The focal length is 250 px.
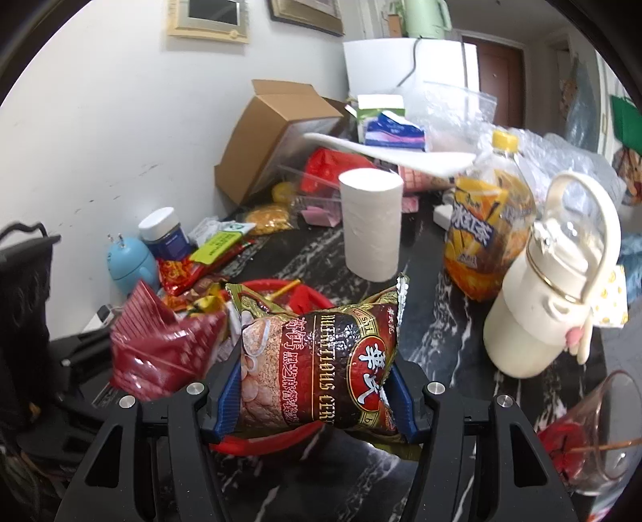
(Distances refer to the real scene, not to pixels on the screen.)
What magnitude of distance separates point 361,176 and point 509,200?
167 millimetres

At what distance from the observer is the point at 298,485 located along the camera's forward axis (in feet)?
0.497

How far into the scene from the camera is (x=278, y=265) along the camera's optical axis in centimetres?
37.5

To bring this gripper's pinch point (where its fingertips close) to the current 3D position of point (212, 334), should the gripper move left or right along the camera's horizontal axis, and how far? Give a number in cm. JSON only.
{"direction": "left", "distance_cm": 6.4}

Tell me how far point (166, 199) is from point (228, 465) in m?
0.455

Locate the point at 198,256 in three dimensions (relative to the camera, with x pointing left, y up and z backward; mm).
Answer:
(186, 28, -359)

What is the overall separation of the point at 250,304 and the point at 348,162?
1.282ft

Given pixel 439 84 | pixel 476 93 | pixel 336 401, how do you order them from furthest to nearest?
pixel 439 84
pixel 476 93
pixel 336 401

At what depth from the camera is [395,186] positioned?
0.785 ft

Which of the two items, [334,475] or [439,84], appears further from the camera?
[439,84]

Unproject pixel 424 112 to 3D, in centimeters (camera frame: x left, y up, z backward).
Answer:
(-25.5, 38.1, -45.0)

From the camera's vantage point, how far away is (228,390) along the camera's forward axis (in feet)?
0.248

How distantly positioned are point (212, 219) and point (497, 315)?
0.480 metres

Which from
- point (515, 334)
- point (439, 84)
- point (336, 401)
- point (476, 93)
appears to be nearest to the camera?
point (336, 401)

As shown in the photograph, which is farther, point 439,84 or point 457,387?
point 439,84

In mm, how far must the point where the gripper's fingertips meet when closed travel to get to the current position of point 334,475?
135

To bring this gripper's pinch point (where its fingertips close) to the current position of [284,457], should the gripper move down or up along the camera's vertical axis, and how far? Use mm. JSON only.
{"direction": "down", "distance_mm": 125}

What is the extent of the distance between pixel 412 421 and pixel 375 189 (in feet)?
0.732

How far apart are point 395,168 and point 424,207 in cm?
9.8

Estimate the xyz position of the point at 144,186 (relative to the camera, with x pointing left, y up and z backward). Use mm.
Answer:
(316, 163, -355)

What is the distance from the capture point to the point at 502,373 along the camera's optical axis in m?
0.190

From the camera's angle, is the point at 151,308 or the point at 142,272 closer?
the point at 151,308

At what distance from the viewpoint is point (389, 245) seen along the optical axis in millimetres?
285

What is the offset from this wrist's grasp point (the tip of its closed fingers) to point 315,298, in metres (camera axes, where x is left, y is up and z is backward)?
(0.001, 0.014, -0.100)

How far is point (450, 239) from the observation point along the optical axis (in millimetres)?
278

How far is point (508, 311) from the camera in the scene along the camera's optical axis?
0.539ft

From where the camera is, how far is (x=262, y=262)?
1.269ft
